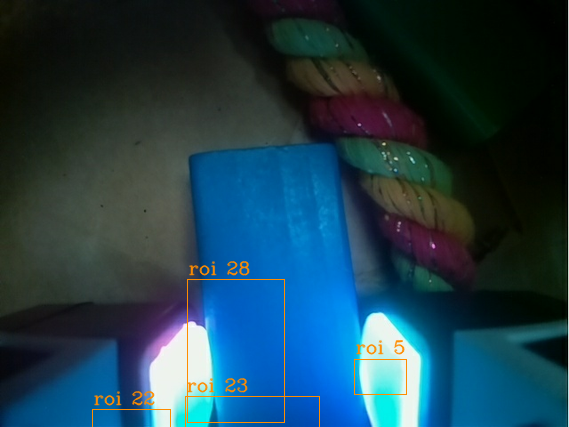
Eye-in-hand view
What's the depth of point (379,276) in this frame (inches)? 3.0in.
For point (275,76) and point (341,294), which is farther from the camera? Point (275,76).
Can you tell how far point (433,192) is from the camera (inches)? 2.5in.
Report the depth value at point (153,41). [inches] 3.1in.
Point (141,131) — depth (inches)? 3.0in.
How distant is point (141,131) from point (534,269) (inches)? 4.6in.
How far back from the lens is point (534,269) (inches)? 3.1in.
